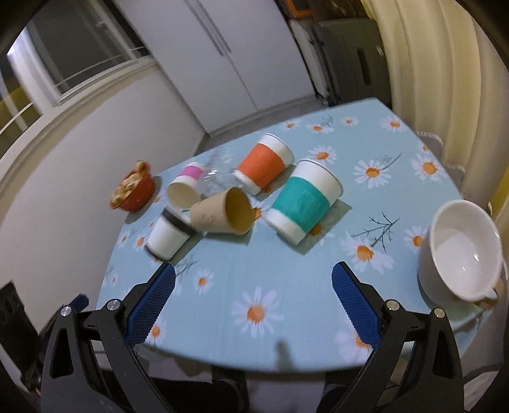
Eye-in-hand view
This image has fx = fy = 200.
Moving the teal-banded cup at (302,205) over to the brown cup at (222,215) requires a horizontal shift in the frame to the left.
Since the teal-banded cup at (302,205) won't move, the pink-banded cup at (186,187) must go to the right in the image to meet it.
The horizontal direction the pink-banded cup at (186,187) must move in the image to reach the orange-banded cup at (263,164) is right.
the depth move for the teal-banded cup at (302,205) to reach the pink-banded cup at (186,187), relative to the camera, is farther
